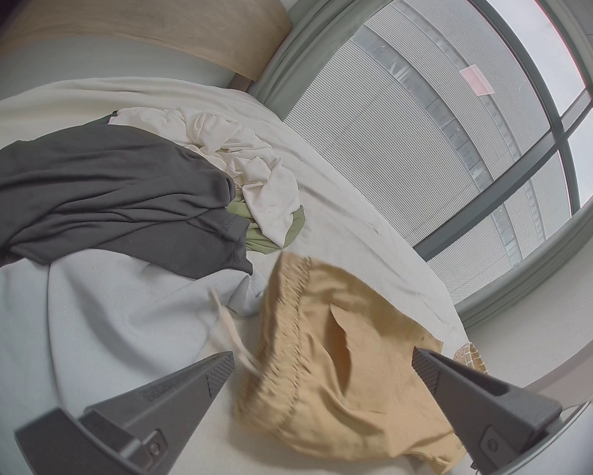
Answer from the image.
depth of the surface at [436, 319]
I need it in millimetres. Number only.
559
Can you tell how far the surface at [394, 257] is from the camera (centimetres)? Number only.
63.4
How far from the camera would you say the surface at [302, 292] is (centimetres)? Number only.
18.0
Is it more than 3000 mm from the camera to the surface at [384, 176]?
no
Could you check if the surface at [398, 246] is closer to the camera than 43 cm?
no
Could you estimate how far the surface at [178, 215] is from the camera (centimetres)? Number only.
16.2
